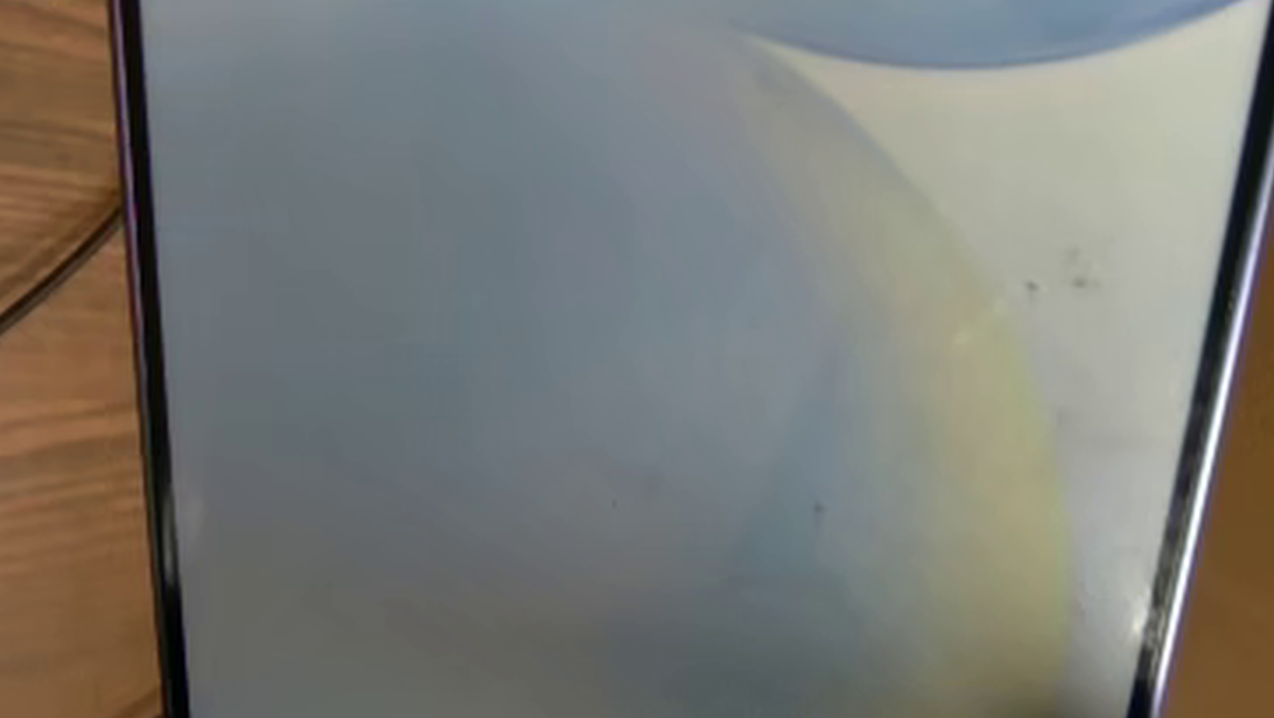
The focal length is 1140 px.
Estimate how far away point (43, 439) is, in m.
0.371
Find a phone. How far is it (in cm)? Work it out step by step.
Pixel: (698, 110)
Edge pixels: (145, 413), (1219, 413)
Size in pixels = 1219 − 145 = 1074 px
True size ≈ 7.6 cm
Depth = focal length × true size / size in pixels = 1140 × 7.6 / 1074 = 8.1 cm
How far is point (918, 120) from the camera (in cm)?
7.5
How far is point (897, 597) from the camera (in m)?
0.085
